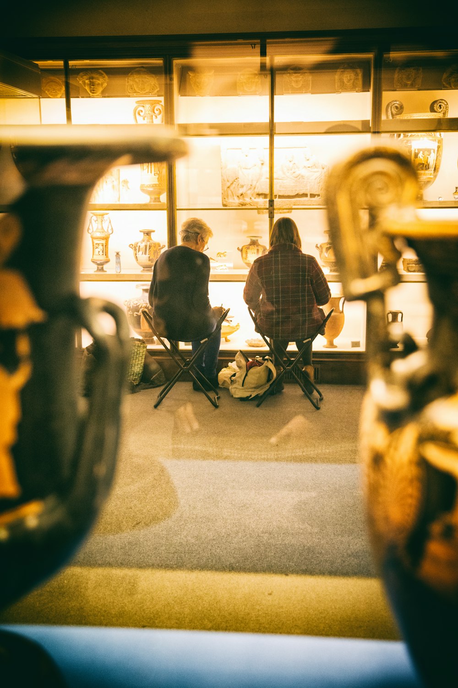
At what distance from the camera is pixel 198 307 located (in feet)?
11.9

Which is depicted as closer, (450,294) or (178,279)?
(450,294)

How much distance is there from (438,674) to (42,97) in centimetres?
507

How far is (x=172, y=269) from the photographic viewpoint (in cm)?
348

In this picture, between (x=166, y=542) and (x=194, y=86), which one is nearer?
(x=166, y=542)

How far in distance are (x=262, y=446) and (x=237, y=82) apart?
313 centimetres

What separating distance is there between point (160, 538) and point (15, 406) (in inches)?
60.0

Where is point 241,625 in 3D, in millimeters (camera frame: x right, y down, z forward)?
(30, 692, 1321)

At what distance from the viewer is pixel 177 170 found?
4461 millimetres

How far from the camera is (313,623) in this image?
51.9 inches

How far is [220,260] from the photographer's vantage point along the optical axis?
15.4ft

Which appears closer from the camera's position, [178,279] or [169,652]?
[169,652]

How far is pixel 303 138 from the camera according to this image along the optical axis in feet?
14.6

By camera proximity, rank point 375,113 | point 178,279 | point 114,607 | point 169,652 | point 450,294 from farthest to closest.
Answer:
1. point 375,113
2. point 178,279
3. point 114,607
4. point 169,652
5. point 450,294

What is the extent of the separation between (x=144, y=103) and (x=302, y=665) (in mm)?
4486

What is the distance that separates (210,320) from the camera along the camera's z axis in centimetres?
373

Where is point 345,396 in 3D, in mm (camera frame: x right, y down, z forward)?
(847, 381, 3902)

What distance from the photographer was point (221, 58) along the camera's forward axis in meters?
4.32

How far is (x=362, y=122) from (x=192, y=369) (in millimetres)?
2395

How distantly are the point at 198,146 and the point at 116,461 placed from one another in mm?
4427

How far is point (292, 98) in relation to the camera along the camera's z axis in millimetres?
4508

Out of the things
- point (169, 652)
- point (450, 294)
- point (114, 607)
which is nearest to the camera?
point (450, 294)

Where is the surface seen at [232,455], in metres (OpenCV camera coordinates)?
(0.02, 0.57, 2.73)
